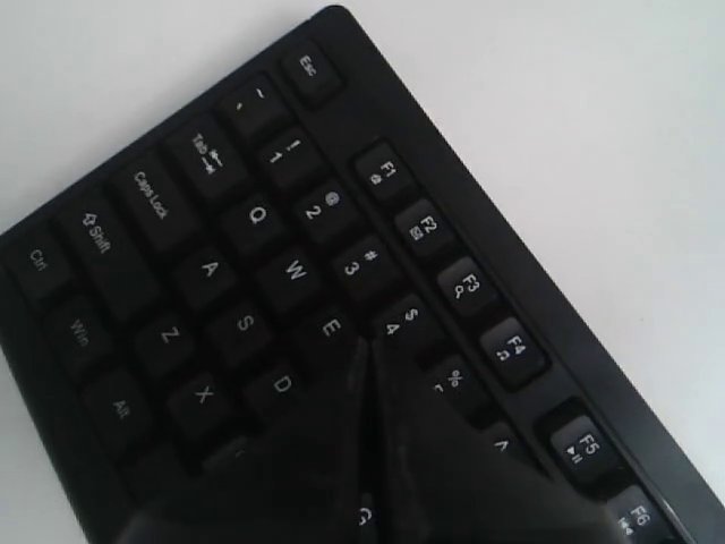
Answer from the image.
Using depth, how far is the spot at (20, 52) from the spot at (325, 212)?
That's roughly 12.9 cm.
What's the distance to the spot at (121, 417) from the camera position?
I'd estimate 15.4 cm.
Find the depth of the spot at (325, 212).
The camera is 15.5 cm from the spot at (325, 212).
In this picture, how far from the camera is the spot at (103, 428)?
I'd say 15.5 cm.
Find the distance between the spot at (282, 297) and the camera.
15.3 cm, roughly.
In this picture, how far from the camera is the spot at (120, 465)?
Around 15.3 cm.
